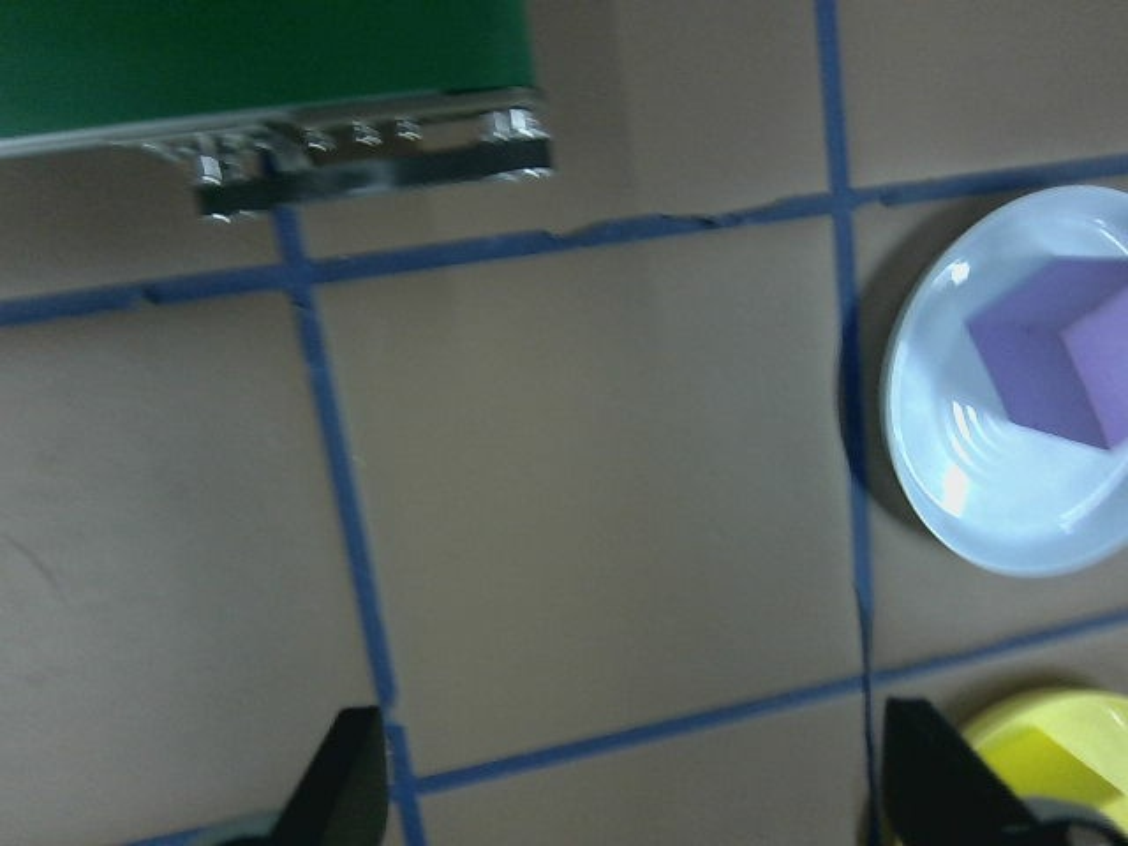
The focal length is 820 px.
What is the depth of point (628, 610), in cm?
39.7
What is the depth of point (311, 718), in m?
0.378
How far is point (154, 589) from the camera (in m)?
0.352
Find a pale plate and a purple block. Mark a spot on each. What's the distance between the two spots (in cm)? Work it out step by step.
Pale plate: at (1024, 501), depth ≈ 42.2 cm
Purple block: at (1051, 339), depth ≈ 34.9 cm
Difference in the image plane ≈ 8.2 cm
Depth difference = 42.2 − 34.9 = 7.3 cm
Total distance = √(difference in the image plane² + depth difference²) = √(8.2² + 7.3²) = 11.0 cm
